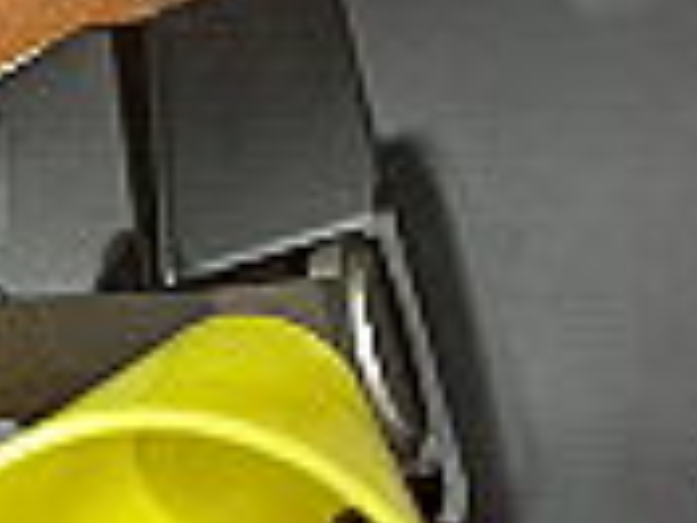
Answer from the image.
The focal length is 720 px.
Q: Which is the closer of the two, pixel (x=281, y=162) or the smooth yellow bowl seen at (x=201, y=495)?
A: the smooth yellow bowl seen at (x=201, y=495)
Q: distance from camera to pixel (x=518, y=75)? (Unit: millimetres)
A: about 417 millimetres
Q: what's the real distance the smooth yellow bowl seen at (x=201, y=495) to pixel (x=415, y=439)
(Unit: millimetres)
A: about 218 millimetres
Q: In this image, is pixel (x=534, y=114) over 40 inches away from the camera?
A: no
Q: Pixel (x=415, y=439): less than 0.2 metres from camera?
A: no
